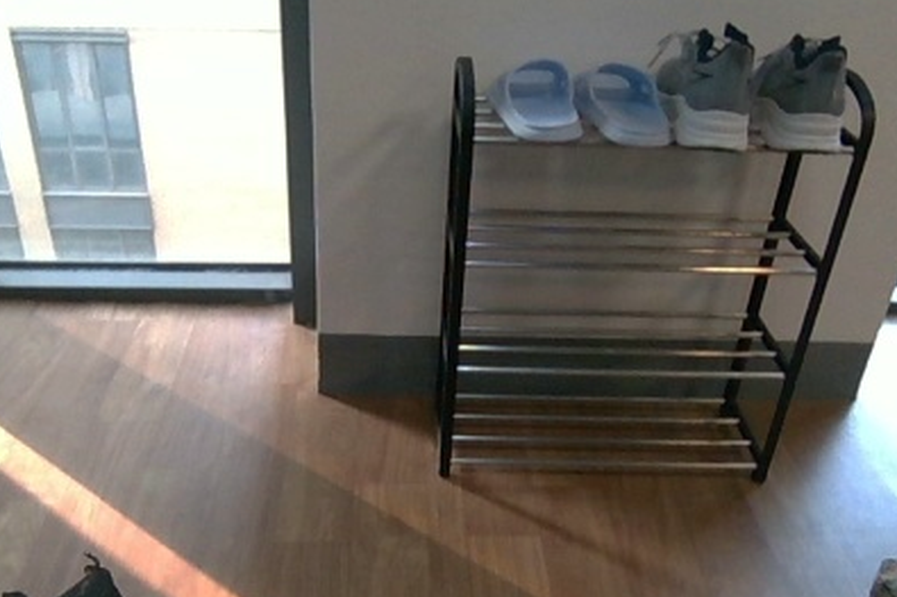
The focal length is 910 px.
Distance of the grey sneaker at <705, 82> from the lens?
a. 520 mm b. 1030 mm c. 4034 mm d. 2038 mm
b.
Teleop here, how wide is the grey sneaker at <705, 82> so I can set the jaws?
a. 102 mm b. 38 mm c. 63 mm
a.
